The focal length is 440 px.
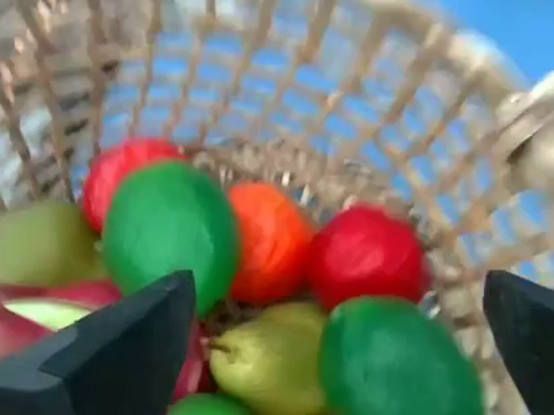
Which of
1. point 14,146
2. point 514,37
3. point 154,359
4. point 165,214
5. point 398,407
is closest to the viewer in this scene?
point 154,359

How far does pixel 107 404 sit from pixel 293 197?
232mm

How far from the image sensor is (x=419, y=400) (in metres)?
0.163

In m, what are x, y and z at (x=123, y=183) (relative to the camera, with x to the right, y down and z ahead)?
(-0.071, -0.011, 0.205)

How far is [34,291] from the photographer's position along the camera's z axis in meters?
0.219

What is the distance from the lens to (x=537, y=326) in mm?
83

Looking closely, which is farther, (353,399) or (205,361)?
(205,361)

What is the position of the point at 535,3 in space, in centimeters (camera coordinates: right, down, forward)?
(23.9, -18.9, 39.3)

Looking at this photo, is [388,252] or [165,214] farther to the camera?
[388,252]

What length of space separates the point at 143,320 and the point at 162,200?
0.119 m

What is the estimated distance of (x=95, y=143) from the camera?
28.3 centimetres

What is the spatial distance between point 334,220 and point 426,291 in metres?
0.061

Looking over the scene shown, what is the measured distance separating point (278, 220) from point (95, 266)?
0.364 feet

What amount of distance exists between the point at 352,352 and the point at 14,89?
7.97 inches

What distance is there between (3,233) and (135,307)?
0.695ft

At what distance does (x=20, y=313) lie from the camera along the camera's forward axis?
0.576 feet

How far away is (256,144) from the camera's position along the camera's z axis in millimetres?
300

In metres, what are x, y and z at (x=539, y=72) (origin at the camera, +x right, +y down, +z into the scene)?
(0.224, -0.115, 0.361)

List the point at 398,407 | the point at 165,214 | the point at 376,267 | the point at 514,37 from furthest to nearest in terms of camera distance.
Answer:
1. the point at 514,37
2. the point at 376,267
3. the point at 165,214
4. the point at 398,407

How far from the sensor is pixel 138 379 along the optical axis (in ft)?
0.259

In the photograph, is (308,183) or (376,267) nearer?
(376,267)

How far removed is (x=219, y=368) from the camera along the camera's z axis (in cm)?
19.7

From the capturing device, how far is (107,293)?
0.208 meters
